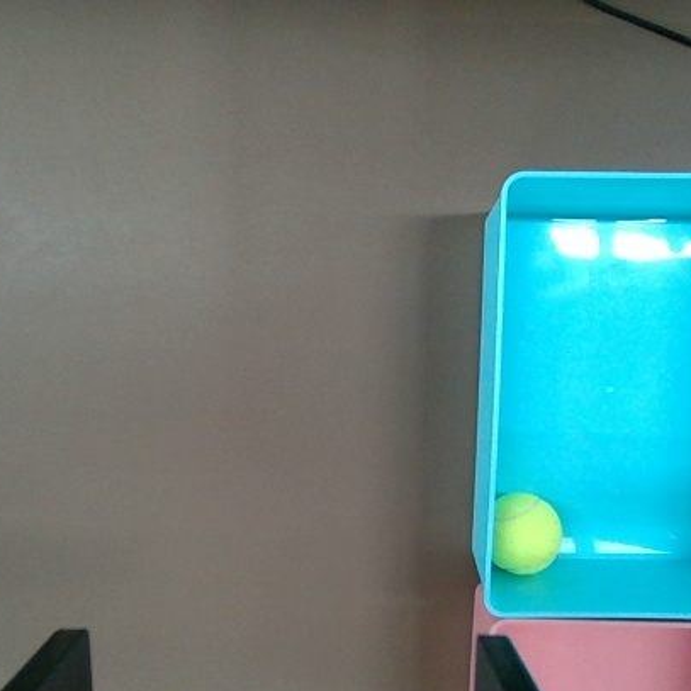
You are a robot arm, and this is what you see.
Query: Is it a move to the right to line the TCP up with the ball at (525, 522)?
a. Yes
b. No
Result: a
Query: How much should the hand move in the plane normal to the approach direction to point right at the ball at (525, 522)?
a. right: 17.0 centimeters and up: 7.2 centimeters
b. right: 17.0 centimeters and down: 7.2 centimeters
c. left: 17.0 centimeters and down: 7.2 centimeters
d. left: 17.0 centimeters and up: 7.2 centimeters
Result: b
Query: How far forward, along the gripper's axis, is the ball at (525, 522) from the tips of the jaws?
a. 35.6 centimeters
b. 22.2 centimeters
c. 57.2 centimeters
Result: a
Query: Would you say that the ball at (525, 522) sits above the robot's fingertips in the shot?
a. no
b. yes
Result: b
